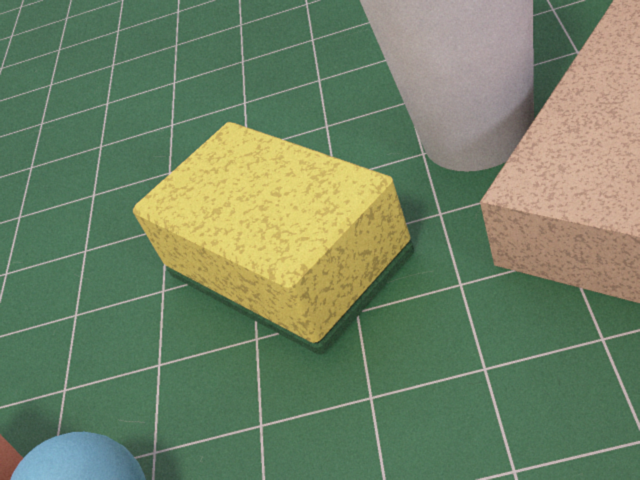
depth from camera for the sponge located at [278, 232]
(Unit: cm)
30.7 centimetres
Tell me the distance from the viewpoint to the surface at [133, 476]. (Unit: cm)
26.9 centimetres
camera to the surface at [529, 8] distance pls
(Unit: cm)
32.0 centimetres
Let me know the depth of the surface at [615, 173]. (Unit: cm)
28.9 centimetres
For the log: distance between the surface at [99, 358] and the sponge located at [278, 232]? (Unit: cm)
9.5 centimetres
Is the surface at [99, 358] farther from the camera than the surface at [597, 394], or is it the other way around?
the surface at [99, 358]
